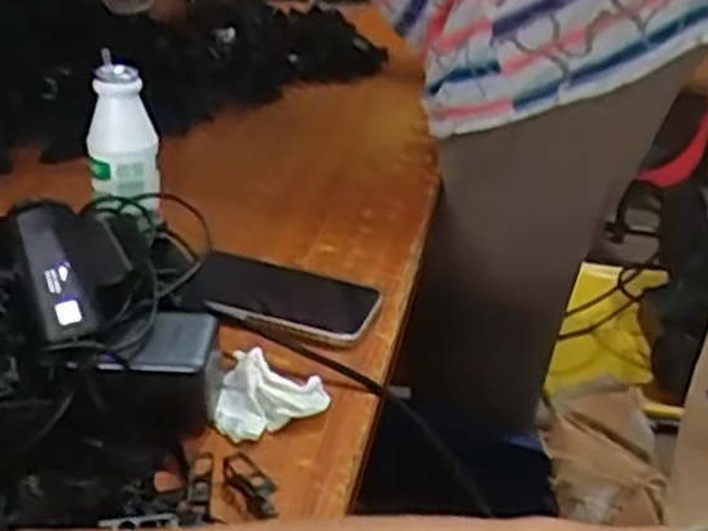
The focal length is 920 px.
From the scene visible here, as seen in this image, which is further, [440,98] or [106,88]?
[440,98]

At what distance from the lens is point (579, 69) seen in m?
0.784

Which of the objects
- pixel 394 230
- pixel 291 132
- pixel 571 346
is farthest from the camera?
pixel 571 346

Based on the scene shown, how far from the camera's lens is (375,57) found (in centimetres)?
115.1

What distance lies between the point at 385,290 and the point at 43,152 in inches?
14.58

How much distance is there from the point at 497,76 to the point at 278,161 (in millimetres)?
219

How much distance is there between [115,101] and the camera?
661 millimetres

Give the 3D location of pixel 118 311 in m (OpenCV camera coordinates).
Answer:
(-0.141, 0.027, 0.553)

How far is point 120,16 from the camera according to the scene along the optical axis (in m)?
1.029

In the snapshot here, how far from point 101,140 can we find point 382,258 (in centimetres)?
23.7

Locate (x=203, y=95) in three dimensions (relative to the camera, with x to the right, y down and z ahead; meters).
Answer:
(-0.161, -0.181, 0.983)

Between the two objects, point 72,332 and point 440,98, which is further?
point 440,98

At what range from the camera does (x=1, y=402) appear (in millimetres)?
462

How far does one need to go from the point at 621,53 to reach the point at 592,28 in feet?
0.122

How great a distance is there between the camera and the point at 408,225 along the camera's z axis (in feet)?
2.645

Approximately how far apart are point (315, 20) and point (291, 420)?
31.08 inches

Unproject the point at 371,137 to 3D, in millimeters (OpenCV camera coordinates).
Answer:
(18, -133, 957)

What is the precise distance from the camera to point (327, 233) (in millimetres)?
769

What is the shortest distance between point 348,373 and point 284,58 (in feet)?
1.859

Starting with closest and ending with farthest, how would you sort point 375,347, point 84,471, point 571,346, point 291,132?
1. point 84,471
2. point 375,347
3. point 291,132
4. point 571,346

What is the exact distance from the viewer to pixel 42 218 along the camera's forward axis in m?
0.482

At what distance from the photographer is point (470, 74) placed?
793 mm

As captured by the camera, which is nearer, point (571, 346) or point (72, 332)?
point (72, 332)
